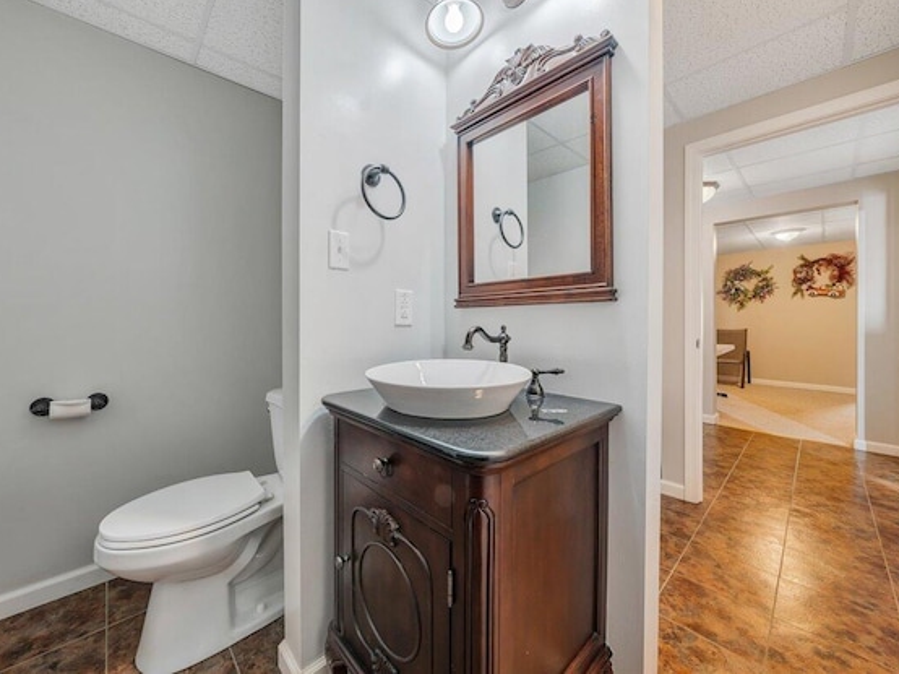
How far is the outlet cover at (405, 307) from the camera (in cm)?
135.7
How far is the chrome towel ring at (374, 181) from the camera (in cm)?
124.2
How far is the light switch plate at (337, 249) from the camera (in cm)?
116.3
